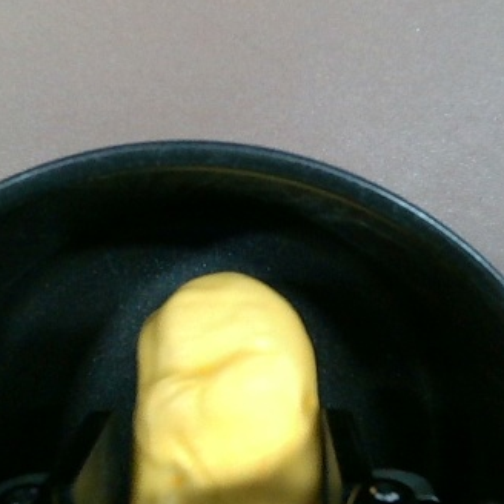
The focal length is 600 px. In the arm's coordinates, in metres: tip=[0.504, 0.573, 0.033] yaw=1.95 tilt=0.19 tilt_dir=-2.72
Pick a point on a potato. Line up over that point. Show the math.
Potato: at (226, 387)
Where the gripper would land: (219, 437)
Error right in the picture ≈ 0.004 m
Error up in the picture ≈ 0.019 m
Picture right, in the arm's axes = (cos(yaw), sin(yaw)) = (cos(1.95), sin(1.95)) = (-0.370, 0.929)
Picture up, in the arm's axes = (-sin(yaw), cos(yaw)) = (-0.929, -0.370)
Move = error right × picture right + error up × picture up = 0.004 × (-0.370, 0.929) + 0.019 × (-0.929, -0.370) = (-0.019, -0.003) m
New position = tip + move = (0.504, 0.573) + (-0.019, -0.003) = (0.485, 0.570) m
Distance to move = √((-0.019)² + (-0.003)²) = 0.019 m
Lined up to begin with (within 0.02 m)? 0.019 < 0.02, so yes
